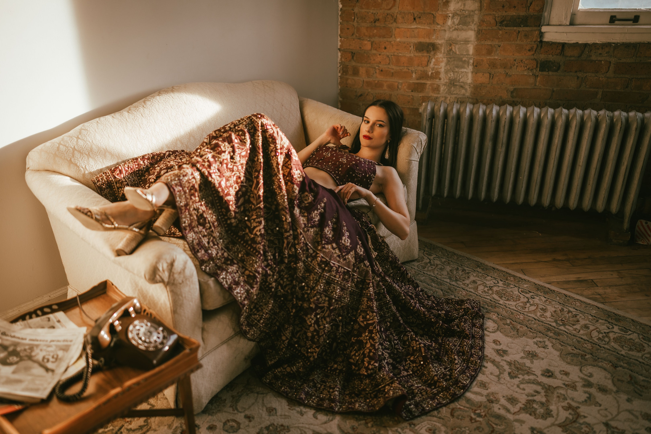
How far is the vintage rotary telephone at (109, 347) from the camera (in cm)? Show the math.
Edges: (63, 400), (155, 318)
Real size across the line of sight ≈ 29.3 cm
Size in pixels = √((155 − 63)² + (400 − 318)²) = 123 px
Focal length ≈ 430 px
Distance = focal length × real size / size in pixels = 430 × 29.3 / 123 = 102.4 cm
